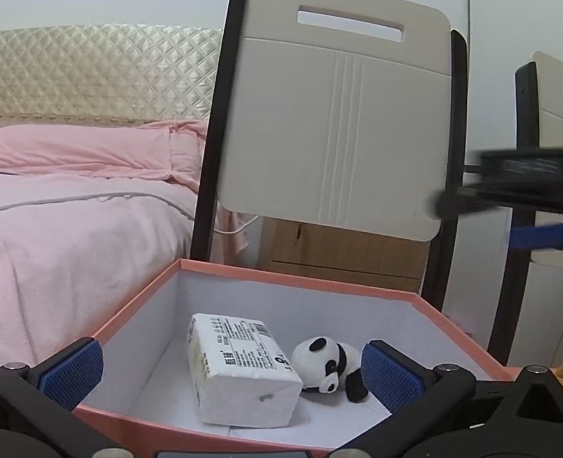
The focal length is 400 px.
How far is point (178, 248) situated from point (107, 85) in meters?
0.926

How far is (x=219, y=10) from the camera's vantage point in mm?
1236

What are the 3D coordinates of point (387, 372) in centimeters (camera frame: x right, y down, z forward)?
(3.4, 4.4, 11.7)

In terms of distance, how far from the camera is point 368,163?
19.69 inches

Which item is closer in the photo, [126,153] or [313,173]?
[313,173]

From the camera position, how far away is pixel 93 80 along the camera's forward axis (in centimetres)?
113.7

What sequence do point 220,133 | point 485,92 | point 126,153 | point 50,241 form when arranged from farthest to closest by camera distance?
point 485,92
point 126,153
point 220,133
point 50,241

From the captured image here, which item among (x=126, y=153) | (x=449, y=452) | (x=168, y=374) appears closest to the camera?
(x=449, y=452)

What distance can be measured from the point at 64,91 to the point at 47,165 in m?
0.498

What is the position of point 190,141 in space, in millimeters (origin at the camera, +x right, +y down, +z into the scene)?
(-227, -225, 994)

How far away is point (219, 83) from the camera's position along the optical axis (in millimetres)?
488

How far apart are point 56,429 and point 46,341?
0.151 m

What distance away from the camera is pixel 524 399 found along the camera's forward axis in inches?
2.97

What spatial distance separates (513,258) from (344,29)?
1.309 feet

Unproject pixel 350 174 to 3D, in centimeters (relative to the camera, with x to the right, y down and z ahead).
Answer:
(8.8, -6.8, 50.0)

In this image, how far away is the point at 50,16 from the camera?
1.167 m

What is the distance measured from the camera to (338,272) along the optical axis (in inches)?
38.20

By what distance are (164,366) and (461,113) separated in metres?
0.490

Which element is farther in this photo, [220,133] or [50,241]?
[220,133]

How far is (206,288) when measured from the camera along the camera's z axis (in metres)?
0.471

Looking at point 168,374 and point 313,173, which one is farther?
point 313,173

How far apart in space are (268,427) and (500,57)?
1.328 meters

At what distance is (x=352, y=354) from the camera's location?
1.461 feet
